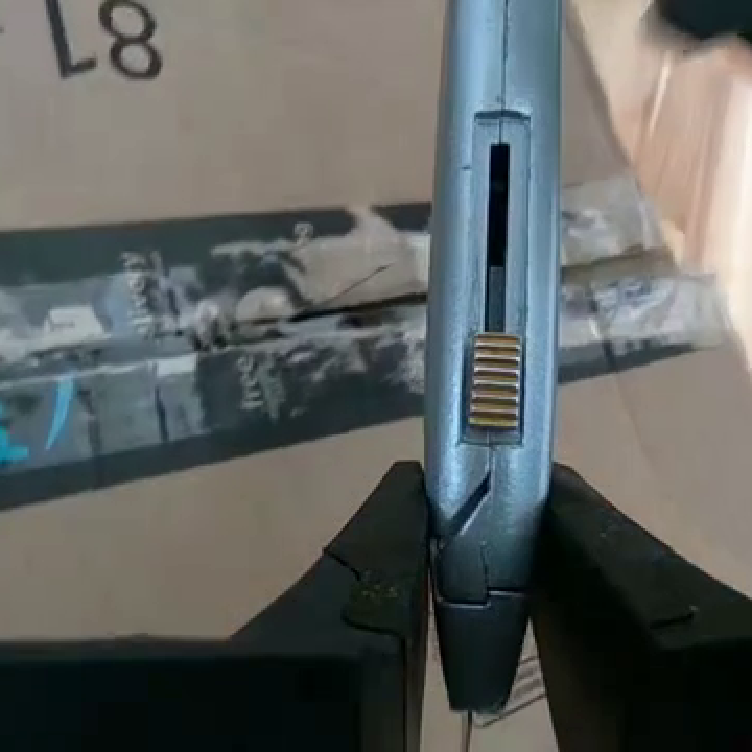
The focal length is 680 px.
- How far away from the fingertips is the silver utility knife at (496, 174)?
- 49 mm
